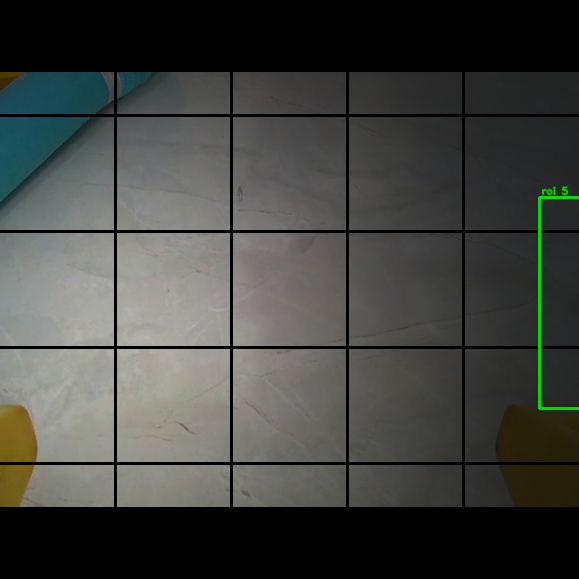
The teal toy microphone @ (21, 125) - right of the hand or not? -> no
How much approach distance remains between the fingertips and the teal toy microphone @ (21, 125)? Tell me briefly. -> Approx. 5 inches.
